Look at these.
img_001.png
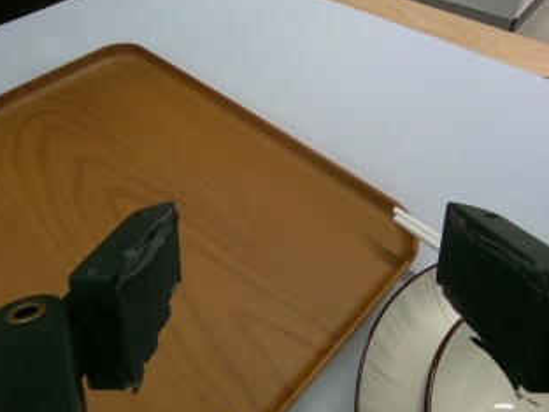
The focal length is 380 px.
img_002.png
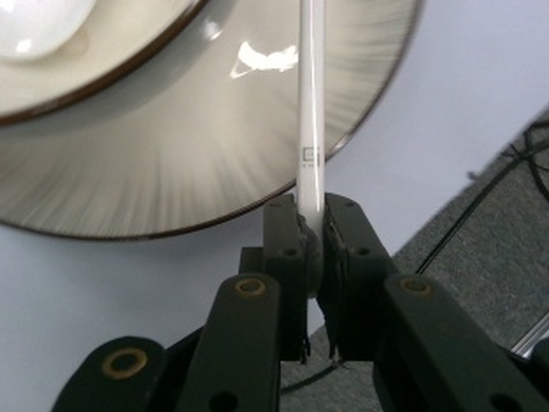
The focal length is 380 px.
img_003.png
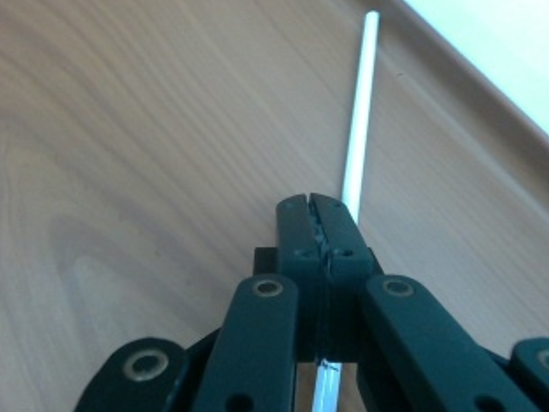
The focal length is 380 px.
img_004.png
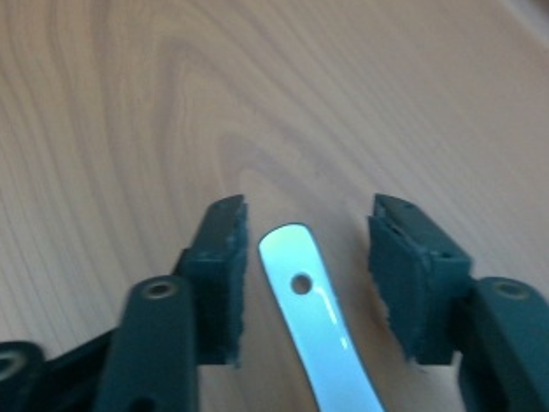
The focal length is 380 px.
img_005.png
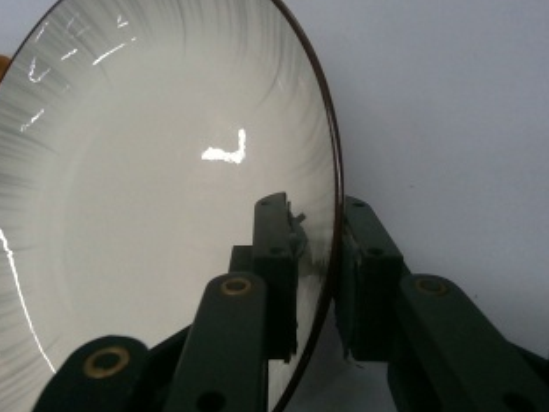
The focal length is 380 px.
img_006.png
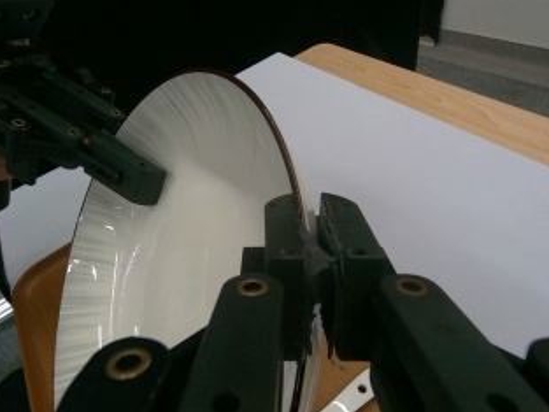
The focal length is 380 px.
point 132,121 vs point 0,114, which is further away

Point 132,121

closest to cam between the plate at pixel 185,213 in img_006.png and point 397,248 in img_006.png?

The plate at pixel 185,213 in img_006.png

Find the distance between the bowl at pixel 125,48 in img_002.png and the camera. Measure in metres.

About 0.115 m

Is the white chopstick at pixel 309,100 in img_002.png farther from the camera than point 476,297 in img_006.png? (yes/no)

No

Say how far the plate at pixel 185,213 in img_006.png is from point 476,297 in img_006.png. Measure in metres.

About 0.238 m

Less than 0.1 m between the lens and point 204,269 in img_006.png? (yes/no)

No

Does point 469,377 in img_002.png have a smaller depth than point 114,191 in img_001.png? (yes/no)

Yes

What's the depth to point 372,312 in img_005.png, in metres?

About 0.073 m

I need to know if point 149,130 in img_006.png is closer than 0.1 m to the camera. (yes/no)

No

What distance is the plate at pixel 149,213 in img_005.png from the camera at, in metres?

About 0.156 m

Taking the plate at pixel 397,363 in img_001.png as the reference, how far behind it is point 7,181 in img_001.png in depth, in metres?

About 0.109 m

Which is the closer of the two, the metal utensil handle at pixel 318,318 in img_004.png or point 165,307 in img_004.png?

Point 165,307 in img_004.png

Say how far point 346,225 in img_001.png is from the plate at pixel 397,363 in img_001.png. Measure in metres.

About 0.094 m

